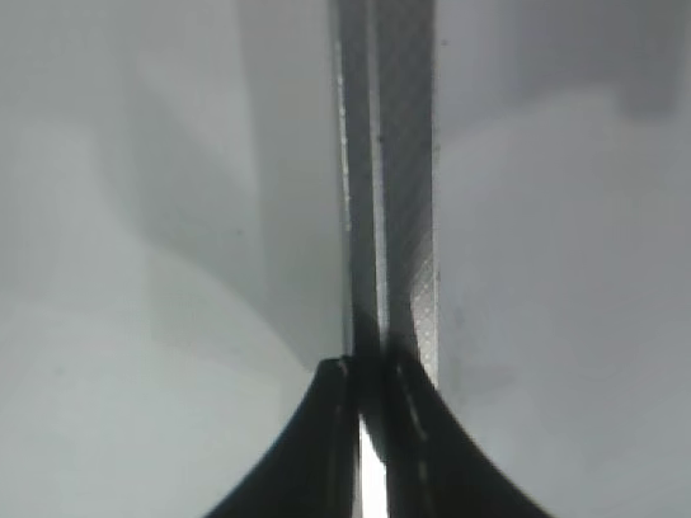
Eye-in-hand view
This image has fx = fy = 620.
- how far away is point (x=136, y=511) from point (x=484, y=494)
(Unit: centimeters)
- 11.6 centimeters.
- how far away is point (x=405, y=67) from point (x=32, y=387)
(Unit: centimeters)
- 11.1 centimeters.
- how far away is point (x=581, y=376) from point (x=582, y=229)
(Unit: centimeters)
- 3.7 centimeters.
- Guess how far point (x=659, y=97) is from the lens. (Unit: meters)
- 0.128 meters.
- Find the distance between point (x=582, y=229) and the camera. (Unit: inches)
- 5.4 inches.
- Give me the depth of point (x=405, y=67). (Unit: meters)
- 0.119 meters.
